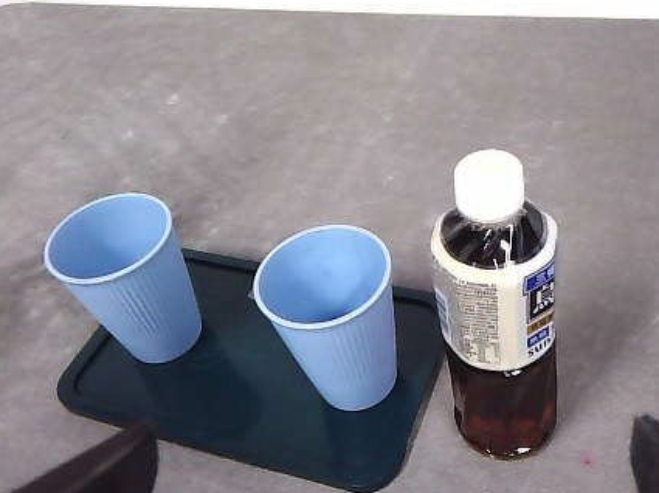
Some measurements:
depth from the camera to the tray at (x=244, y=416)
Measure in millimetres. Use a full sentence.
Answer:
Seen from the camera, the tray at (x=244, y=416) lies at a depth of 474 mm.
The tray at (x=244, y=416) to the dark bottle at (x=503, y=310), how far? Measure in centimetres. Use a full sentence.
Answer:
distance from the tray at (x=244, y=416) to the dark bottle at (x=503, y=310) is roughly 22.6 cm
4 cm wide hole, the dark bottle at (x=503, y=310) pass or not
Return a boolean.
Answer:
false
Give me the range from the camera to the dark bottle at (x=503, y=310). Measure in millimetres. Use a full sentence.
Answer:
From the viewpoint of this photo, the dark bottle at (x=503, y=310) is 328 mm away.
